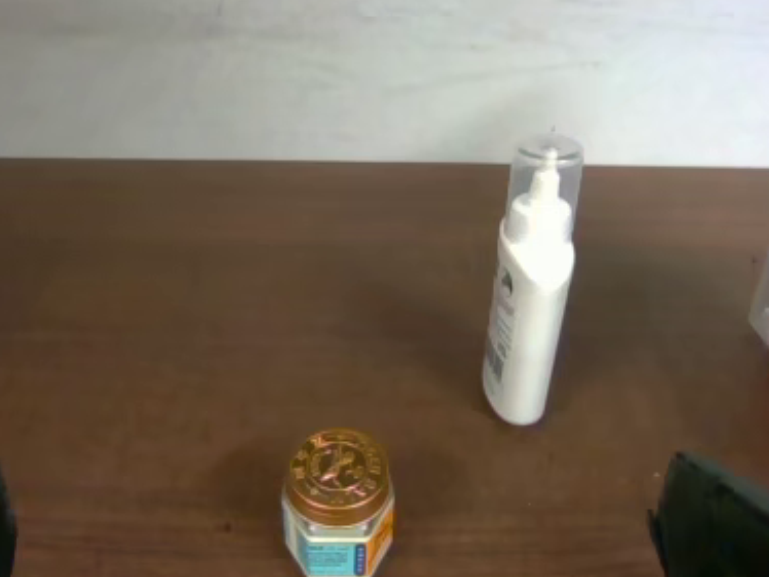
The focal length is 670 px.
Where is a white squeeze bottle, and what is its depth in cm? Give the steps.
Location: (533, 276)
Endpoints: (495, 282), (567, 291)
Size in pixels = √((567 − 495)² + (291 − 282)²) = 73 px
True size ≈ 3.2 cm
Distance = focal length × true size / size in pixels = 670 × 3.2 / 73 = 29.4 cm
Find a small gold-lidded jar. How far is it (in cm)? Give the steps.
Location: (336, 497)
Endpoints: (284, 506), (393, 506)
Size in pixels = 393 − 284 = 109 px
True size ≈ 4.2 cm
Distance = focal length × true size / size in pixels = 670 × 4.2 / 109 = 25.8 cm
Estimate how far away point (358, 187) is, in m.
0.588
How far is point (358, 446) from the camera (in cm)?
26.4
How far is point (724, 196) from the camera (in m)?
0.570
